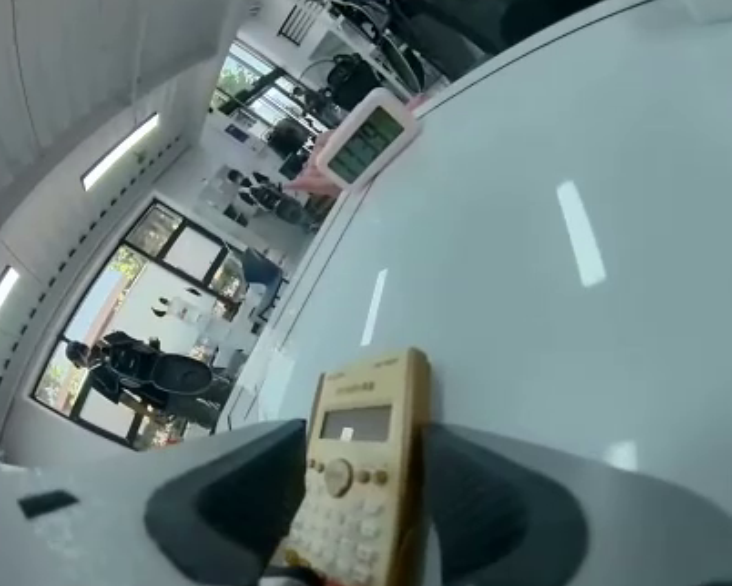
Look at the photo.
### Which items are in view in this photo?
In view are a yellow calculator, a small digital display with a pale frame, a glossy white table, a dark-jawed gripper, office chairs, windows and ceiling lights.

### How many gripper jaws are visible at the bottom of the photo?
Two gripper jaws.

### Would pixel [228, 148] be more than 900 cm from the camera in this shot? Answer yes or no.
No.

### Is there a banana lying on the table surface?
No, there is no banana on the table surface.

